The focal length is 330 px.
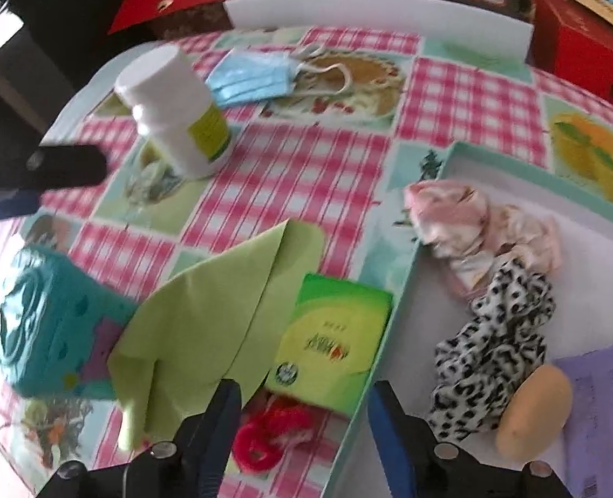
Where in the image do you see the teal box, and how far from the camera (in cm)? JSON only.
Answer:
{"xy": [42, 331], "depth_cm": 11.9}

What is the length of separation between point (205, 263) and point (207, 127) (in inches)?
3.79

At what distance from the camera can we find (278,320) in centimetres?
18.6

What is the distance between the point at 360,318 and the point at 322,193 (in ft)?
0.325

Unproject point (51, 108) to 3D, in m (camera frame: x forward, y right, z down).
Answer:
(0.600, -0.630, -0.388)

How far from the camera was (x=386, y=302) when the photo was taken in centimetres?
15.6

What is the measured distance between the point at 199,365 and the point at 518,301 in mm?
176

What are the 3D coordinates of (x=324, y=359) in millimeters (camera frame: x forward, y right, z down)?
(148, 8, 51)

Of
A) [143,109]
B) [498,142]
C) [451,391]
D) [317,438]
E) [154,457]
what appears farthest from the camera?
[498,142]

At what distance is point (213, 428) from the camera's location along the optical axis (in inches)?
3.15

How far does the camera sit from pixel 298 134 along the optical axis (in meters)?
0.254

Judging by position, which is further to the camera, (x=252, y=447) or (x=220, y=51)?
(x=220, y=51)

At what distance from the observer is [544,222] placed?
16.5 centimetres

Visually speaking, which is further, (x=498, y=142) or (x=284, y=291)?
(x=498, y=142)

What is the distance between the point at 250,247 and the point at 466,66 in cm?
26.9

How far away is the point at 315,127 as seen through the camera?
25.3 centimetres

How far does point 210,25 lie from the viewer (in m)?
0.551

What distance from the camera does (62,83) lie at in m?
0.503
